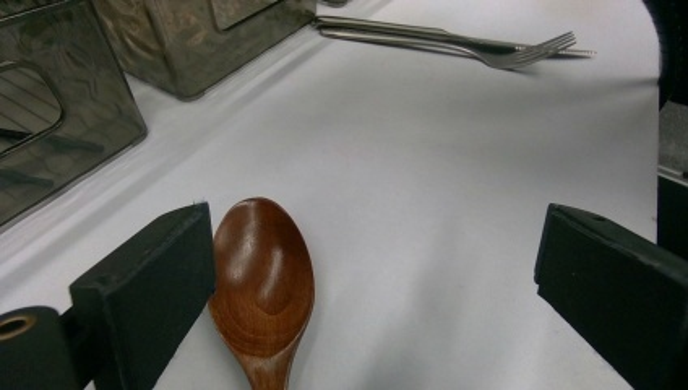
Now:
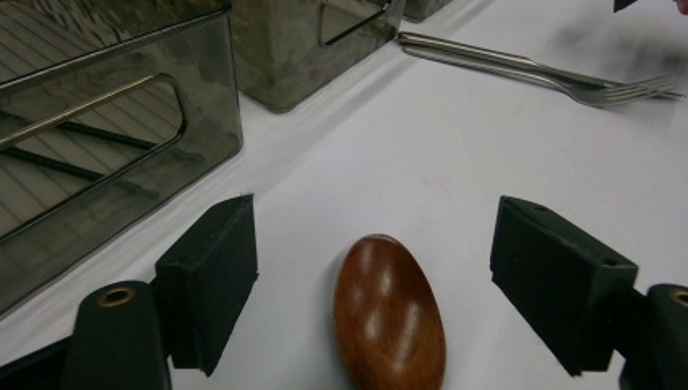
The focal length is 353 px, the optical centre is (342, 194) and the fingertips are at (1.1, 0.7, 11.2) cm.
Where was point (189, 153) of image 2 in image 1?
[80, 141]
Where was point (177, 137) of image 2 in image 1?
[55, 126]
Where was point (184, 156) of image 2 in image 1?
[75, 145]
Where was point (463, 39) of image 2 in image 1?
[380, 18]
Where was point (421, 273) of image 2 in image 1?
[295, 230]
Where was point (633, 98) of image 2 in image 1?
[538, 57]
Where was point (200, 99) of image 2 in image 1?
[79, 87]
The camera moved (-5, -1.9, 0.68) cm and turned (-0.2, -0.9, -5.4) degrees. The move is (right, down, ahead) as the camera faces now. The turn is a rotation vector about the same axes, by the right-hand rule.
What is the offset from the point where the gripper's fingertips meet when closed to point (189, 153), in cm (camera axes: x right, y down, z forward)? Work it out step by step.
In image 1: (80, 141)
Lens distortion: small
Corrected for the turn = (80, 141) rotated by (0.2, 0.9, 5.4) degrees = (94, 116)
Shift in x = 94 − 189 = -95 px
Pixels from centre = 94 − 342 = -248 px
Depth = (focal length × move right − pixels from centre × move ahead) ÷ shift = (353 × (-5) − (-248) × 0.68) ÷ (-95) = (-1765 − (-168.64)) ÷ (-95) = -1596.36 ÷ (-95) = 16.8 cm
Right of the camera = (x − centre x) × depth ÷ focal length = (189 − 342) × 16.8 ÷ 353 = -7.3 cm
Down from the camera = (y − centre y) × depth ÷ focal length = (153 − 194) × 16.8 ÷ 353 = -2.0 cm
Offset = (right, down, depth) − fingertips = (-7.3, -2.0, 16.8) − (1.1, 0.7, 11.2) = (-8.4, -2.7, 5.6) cm
Between the fingers? no
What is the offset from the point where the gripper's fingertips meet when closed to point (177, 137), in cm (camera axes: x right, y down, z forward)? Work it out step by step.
In image 1: (55, 126)
Lens distortion: small
Corrected for the turn = (55, 126) rotated by (0.2, 0.9, 5.4) degrees = (71, 99)
Shift in x = 71 − 177 = -106 px
Pixels from centre = 71 − 342 = -271 px
Depth = (focal length × move right − pixels from centre × move ahead) ÷ shift = (353 × (-5) − (-271) × 0.68) ÷ (-106) = (-1765 − (-184.28)) ÷ (-106) = -1580.72 ÷ (-106) = 14.9 cm
Right of the camera = (x − centre x) × depth ÷ focal length = (177 − 342) × 14.9 ÷ 353 = -7.0 cm
Down from the camera = (y − centre y) × depth ÷ focal length = (137 − 194) × 14.9 ÷ 353 = -2.4 cm
Offset = (right, down, depth) − fingertips = (-7.0, -2.4, 14.9) − (1.1, 0.7, 11.2) = (-8.1, -3.1, 3.7) cm
Between the fingers? no
